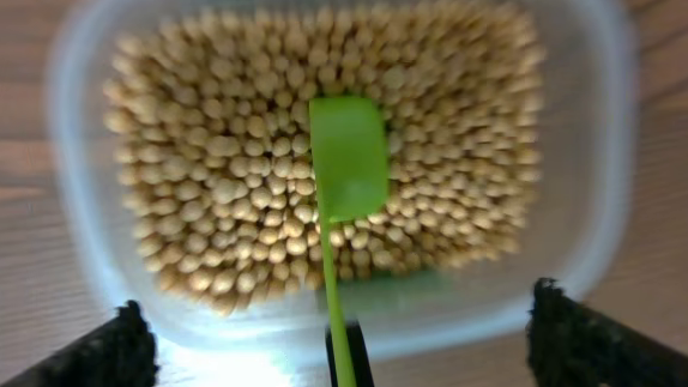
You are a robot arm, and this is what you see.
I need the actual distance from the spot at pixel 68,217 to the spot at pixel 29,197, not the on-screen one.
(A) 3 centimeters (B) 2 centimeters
(B) 2 centimeters
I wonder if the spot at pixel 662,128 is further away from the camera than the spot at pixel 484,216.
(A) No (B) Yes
(B) Yes
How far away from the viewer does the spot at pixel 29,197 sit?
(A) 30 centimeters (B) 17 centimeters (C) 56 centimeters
(B) 17 centimeters
